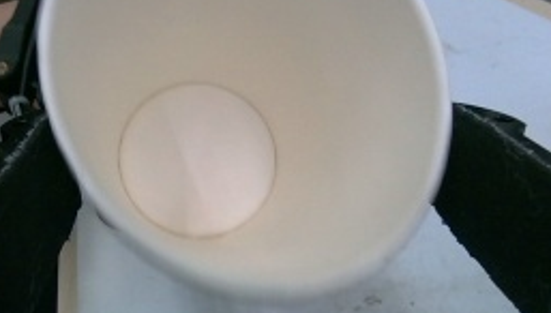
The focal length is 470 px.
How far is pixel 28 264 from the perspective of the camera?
0.08 metres

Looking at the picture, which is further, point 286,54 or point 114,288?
point 114,288

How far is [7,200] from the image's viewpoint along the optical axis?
0.229ft

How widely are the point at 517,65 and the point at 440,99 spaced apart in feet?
1.36

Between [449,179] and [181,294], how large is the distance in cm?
20.0

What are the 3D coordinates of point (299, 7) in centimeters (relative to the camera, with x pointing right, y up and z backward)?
(0.6, 3.8, -12.0)

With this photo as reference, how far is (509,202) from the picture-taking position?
92 millimetres

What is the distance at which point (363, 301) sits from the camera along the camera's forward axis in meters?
0.26

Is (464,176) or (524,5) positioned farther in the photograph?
(524,5)

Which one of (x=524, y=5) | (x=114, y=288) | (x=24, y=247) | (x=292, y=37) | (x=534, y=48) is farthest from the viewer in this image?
(x=524, y=5)

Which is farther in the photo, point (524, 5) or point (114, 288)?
point (524, 5)

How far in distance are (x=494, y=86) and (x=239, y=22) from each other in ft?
1.21

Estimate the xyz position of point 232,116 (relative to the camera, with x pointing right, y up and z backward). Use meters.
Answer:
(-0.014, 0.012, -0.146)

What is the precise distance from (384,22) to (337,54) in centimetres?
1.6

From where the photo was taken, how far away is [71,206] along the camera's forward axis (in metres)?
0.09

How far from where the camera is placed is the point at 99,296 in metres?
0.27

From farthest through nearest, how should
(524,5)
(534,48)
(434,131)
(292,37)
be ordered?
(524,5) → (534,48) → (292,37) → (434,131)

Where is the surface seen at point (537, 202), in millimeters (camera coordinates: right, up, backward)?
(45, -8, -86)

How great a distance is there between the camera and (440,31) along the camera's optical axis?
20.77 inches

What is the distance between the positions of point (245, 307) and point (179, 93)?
160mm

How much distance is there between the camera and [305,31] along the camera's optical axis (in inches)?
4.86

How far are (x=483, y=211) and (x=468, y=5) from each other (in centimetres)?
54.9

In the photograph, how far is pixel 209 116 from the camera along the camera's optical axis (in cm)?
14.4
